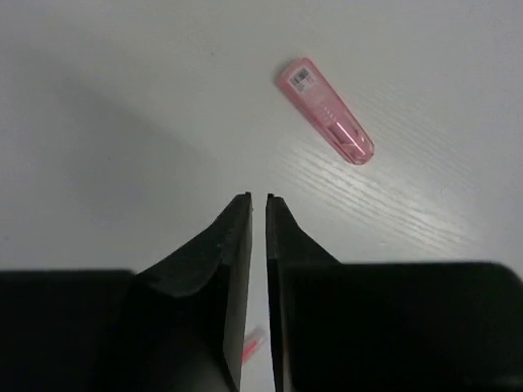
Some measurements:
Question: Now find how far the table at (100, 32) is from the stubby pink marker at (323, 110). Report lengths in centimetres. Reply in plain English.
Answer: Straight-line distance, the stubby pink marker to the table: 16 cm.

Question: How much length does the stubby pink marker have? Report lengths in centimetres. Reply in plain English.
Answer: Based on the photo, the length of the stubby pink marker is estimated at 9 cm.

Question: Quick one: is the stubby pink marker under 1 cm wide? (yes/no)
Answer: no

